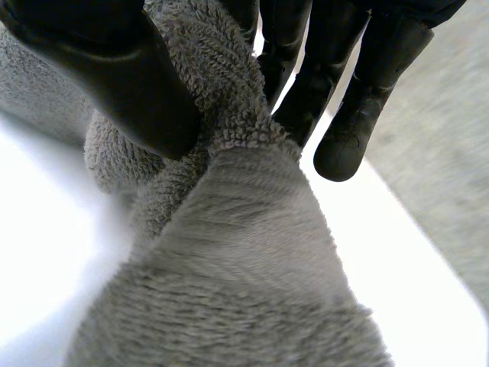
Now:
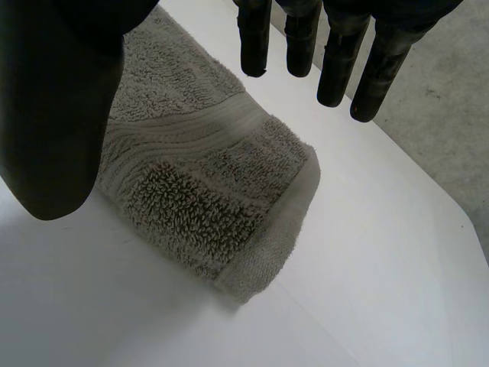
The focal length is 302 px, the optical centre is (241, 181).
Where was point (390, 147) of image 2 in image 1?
[417, 244]
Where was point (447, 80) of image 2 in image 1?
[480, 196]
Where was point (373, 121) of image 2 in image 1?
[408, 214]
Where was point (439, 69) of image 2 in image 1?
[474, 185]
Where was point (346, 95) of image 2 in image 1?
[387, 188]
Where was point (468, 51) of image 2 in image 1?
out of view
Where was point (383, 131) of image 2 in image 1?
[416, 225]
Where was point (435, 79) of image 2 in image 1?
[470, 192]
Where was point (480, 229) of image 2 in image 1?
out of view
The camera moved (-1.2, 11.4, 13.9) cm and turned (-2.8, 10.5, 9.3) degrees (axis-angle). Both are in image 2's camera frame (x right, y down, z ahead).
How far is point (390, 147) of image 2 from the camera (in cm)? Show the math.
Same point in image 1: (417, 244)
Lens distortion: small
Corrected for the turn = (417, 244) rotated by (2.8, -10.5, -9.3) degrees = (354, 202)
Shift in y = 202 - 147 = 55 px
Pixels from centre = 202 - 181 = 21 px
Depth = (focal length * move down - pixels from centre * move ahead) / shift = (302 * 11.4 - 21 * 13.9) / 55 = (3442.8 - 291.9) / 55 = 3150.9 / 55 = 57.3 cm
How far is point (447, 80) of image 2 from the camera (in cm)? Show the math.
Same point in image 1: (480, 196)
Lens distortion: small
Corrected for the turn = (480, 196) rotated by (2.8, -10.5, -9.3) degrees = (399, 150)
Shift in y = 150 - 80 = 70 px
Pixels from centre = 150 - 181 = -31 px
Depth = (focal length * move down - pixels from centre * move ahead) / shift = (302 * 11.4 - (-31) * 13.9) / 70 = (3442.8 - (-430.9)) / 70 = 3873.7 / 70 = 55.3 cm
